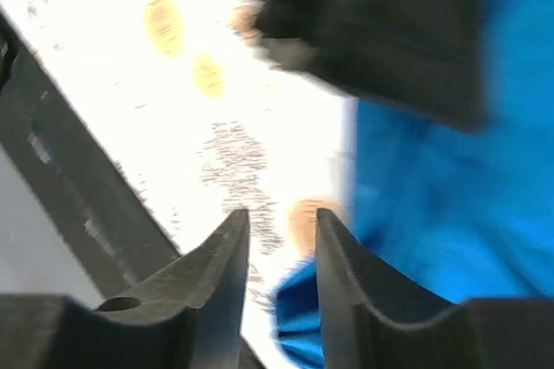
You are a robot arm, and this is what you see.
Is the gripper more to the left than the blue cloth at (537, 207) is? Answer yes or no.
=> Yes
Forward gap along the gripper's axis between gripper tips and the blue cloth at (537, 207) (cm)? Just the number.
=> 2
